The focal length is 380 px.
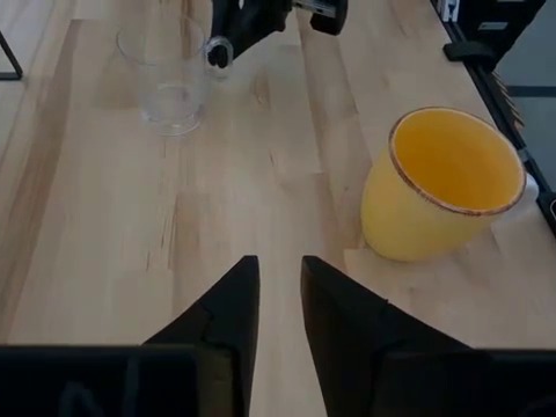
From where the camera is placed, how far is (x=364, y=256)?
12.64 inches

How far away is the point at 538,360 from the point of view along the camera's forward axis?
0.04 m

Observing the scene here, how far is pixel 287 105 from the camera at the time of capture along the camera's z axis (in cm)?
40.5

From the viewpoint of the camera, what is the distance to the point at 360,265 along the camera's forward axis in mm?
316

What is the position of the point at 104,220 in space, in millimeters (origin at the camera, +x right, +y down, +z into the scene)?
(-147, 10, 308)

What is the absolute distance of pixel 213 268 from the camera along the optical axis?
0.30 m

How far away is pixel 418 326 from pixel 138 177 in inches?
12.25

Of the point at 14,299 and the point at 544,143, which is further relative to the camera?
the point at 544,143

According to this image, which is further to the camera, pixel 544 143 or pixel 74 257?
pixel 544 143

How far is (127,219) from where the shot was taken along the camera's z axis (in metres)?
0.31

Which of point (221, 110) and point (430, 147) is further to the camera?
point (221, 110)

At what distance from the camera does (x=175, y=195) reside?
12.97 inches

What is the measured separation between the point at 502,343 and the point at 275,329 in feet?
0.58

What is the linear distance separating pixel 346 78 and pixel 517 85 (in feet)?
6.14

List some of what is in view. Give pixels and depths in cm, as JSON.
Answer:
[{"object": "orange mug", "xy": [447, 184], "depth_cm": 30.1}]

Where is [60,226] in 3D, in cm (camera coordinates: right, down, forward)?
(-18.1, 1.5, 29.9)

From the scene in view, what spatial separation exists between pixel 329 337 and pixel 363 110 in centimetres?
36.8

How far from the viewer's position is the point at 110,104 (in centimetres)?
37.6
